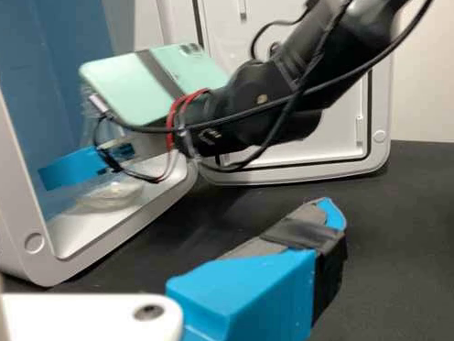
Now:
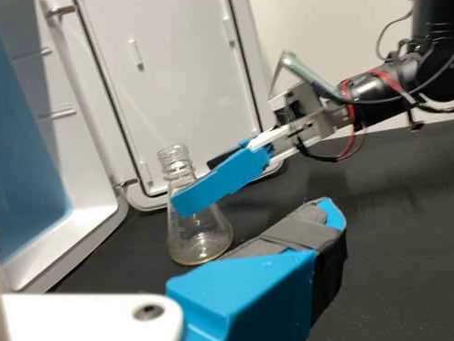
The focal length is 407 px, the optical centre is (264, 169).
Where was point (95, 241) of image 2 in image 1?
[155, 210]
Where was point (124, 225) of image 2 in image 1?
[189, 196]
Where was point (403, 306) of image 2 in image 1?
out of view
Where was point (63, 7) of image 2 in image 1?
out of view
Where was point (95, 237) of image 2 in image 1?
[156, 206]
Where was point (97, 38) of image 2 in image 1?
out of view
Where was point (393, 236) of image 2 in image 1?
out of view
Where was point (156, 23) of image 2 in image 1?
out of view
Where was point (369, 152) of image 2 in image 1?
out of view
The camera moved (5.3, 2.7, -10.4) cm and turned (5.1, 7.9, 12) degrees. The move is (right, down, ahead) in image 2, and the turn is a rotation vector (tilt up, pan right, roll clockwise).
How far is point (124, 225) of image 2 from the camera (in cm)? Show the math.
Same point in image 1: (189, 196)
Lens distortion: small
Without the rotation = (189, 196) rotated by (-5.1, -7.9, -12) degrees = (140, 256)
Shift in y = 256 − 225 = 31 px
Pixels from centre = 256 − 169 = 87 px
Depth = (focal length × move down − pixels from centre × move ahead) / shift = (407 × 2.7 − 87 × (-10.4)) / 31 = (1098.9 − (-904.8)) / 31 = 2003.7 / 31 = 64.6 cm
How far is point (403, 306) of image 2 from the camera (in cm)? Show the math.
Same point in image 1: out of view, so can't triangulate
Depth by eye ≈ 33.2 cm
